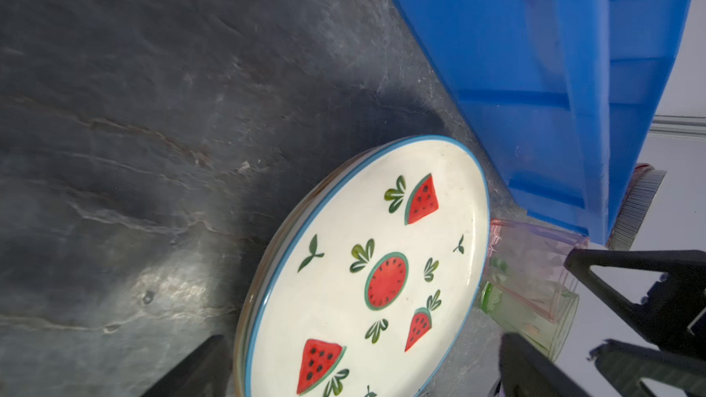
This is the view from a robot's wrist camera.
Operator: If air were blown at the blue plastic bin at pixel (x=548, y=34) from the outside inward toward the photo's middle, which way would the blue plastic bin at pixel (x=548, y=34) be pushed, left or right?
Robot: left
Operator: A vertical line starts at the photo's centre and slides sideways. To reach a side edge without ever crossing the blue plastic bin at pixel (x=548, y=34), which way should it slide, left or right?
Robot: left
